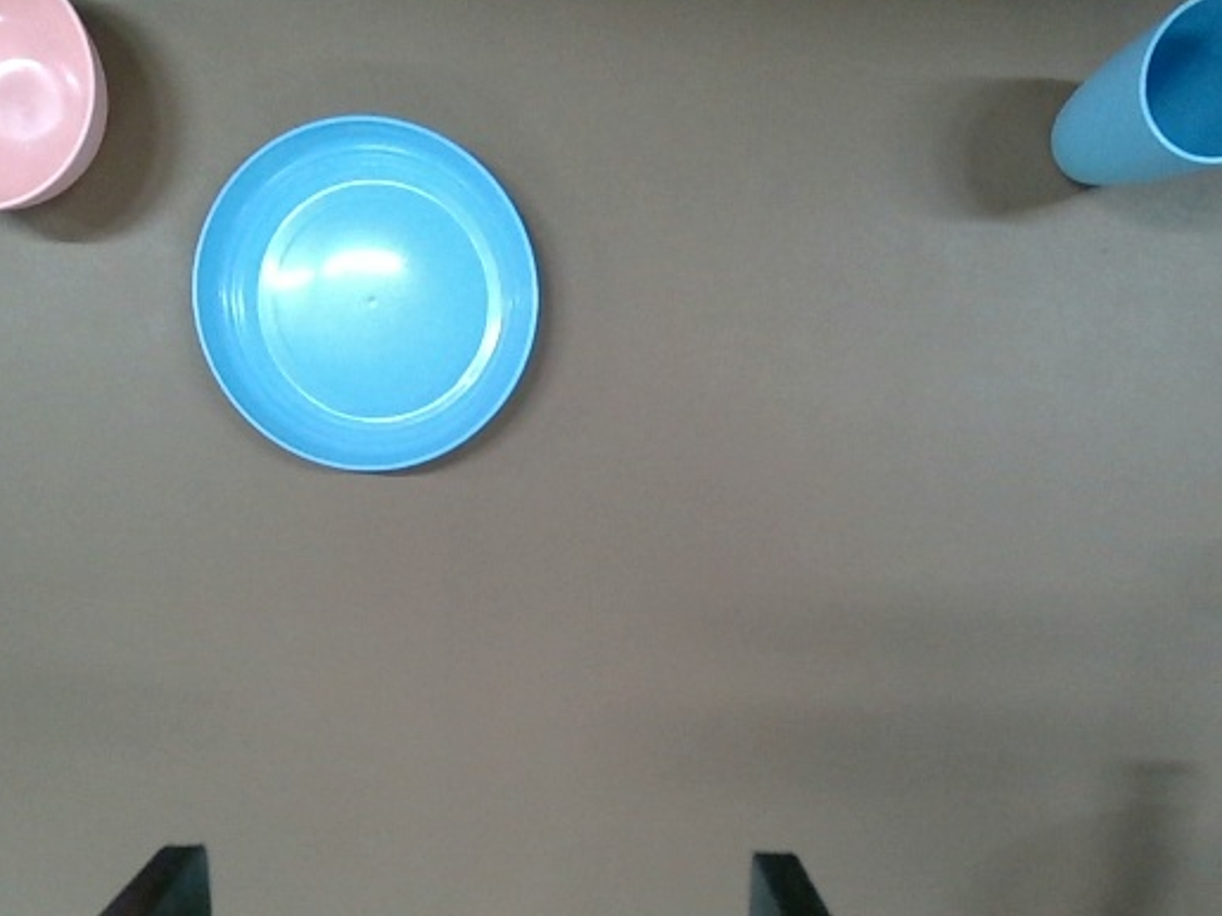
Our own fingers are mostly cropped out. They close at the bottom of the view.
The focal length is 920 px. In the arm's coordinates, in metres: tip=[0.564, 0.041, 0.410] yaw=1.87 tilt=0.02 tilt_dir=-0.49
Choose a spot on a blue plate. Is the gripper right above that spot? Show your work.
Blue plate: pixel (366, 274)
Spot straight below the gripper: (536, 548)
Offset right in the image ≈ -0.098 m
Offset up in the image ≈ 0.166 m
Image right, in the arm's axes = (cos(yaw), sin(yaw)) = (cos(1.87), sin(1.87)) = (-0.295, 0.956)
Image up, in the arm's axes = (-sin(yaw), cos(yaw)) = (-0.956, -0.295)
Move = offset right × image right + offset up × image up = -0.098 × (-0.295, 0.956) + 0.166 × (-0.956, -0.295) = (-0.130, -0.143) m
Goal = tip + move = (0.564, 0.041) + (-0.130, -0.143) = (0.434, -0.102) m
Length of the move = √((-0.130)² + (-0.143)²) = 0.193 m
Lined up (within 0.02 m)? 0.193 ≥ 0.02, so no
